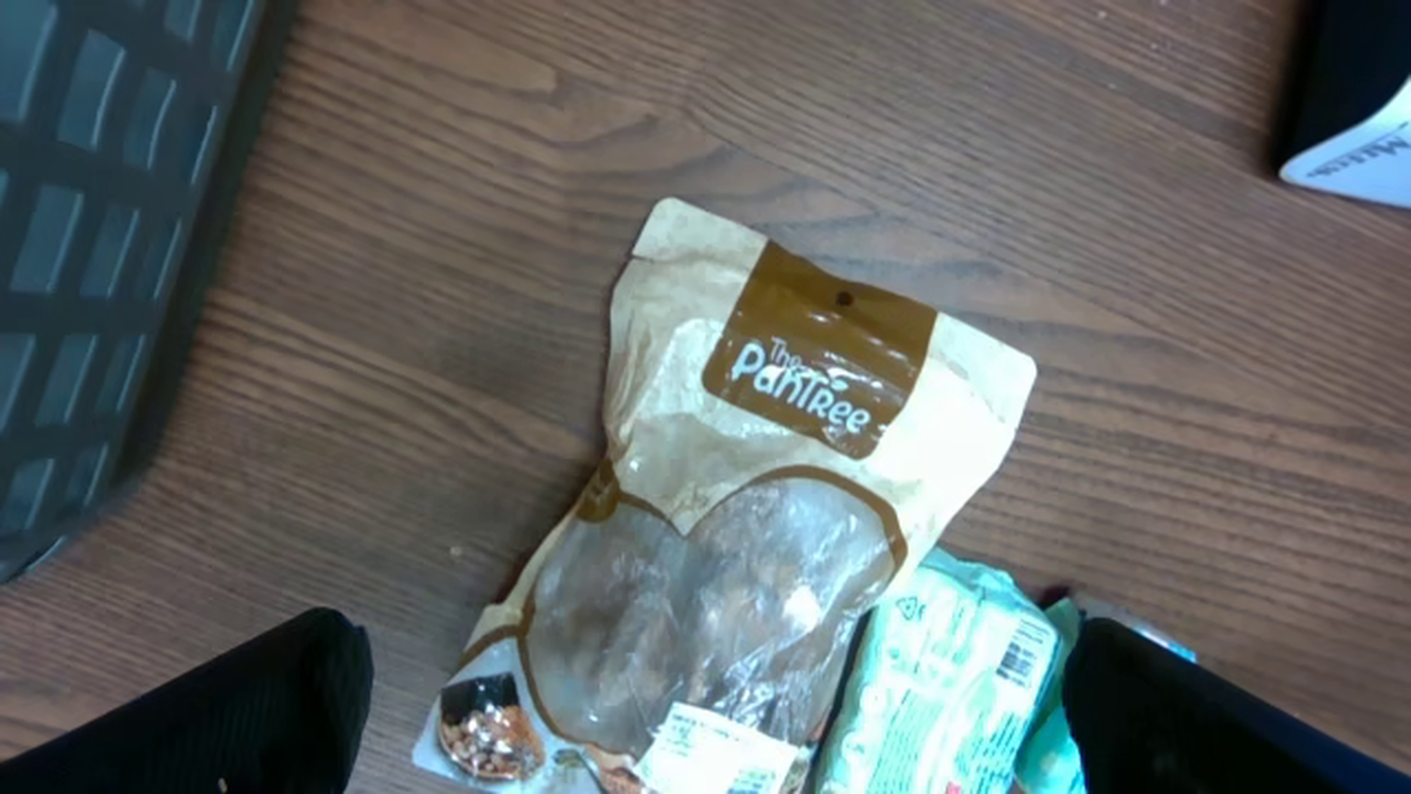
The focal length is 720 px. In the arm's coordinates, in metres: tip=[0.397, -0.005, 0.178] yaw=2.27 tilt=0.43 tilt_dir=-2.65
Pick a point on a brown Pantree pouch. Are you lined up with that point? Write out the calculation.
Brown Pantree pouch: at (816, 406)
Spot straight below the gripper: (663, 482)
Offset right in the image ≈ 0.053 m
Offset up in the image ≈ 0.026 m
Image right, in the arm's axes = (cos(yaw), sin(yaw)) = (cos(2.27), sin(2.27)) = (-0.644, 0.765)
Image up, in the arm's axes = (-sin(yaw), cos(yaw)) = (-0.765, -0.644)
Move = offset right × image right + offset up × image up = 0.053 × (-0.644, 0.765) + 0.026 × (-0.765, -0.644) = (-0.054, 0.024) m
New position = tip + move = (0.397, -0.005) + (-0.054, 0.024) = (0.343, 0.019) m
Length of the move = √((-0.054)² + 0.024²) = 0.059 m
Lined up (within 0.02 m)? 0.059 ≥ 0.02, so no
